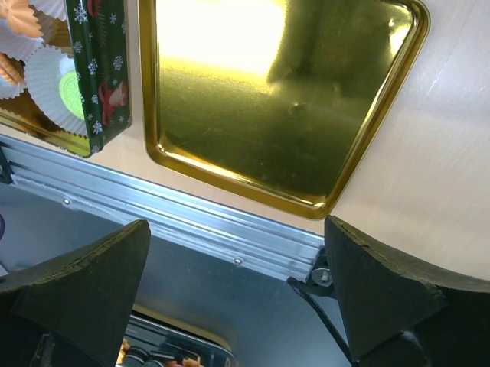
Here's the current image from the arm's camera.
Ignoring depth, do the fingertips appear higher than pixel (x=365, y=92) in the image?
no
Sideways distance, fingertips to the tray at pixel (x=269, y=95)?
right 23 mm
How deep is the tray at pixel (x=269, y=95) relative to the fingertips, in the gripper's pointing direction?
about 114 mm
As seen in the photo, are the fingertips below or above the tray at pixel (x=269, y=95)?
below
